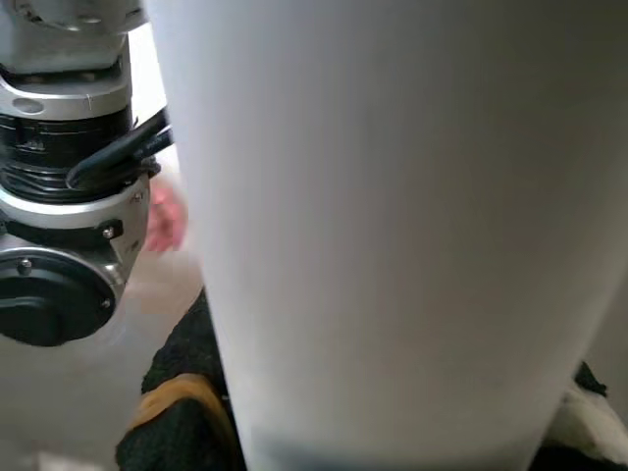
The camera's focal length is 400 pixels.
From where the picture was taken, the point at 92,280 is about 0.197 m away.
From the lens, the point at 527,103 is about 0.039 m away.
Depth-wise, of the point at 510,395 and the point at 35,278, the nearer is the point at 510,395.
The estimated depth of the point at 89,262 from the camera is 0.194 m.
The direct distance between the point at 89,262 and the point at 359,100 works out to 0.192 m.
The distance from the camera to the point at 359,100 comes out to 0.041 m.
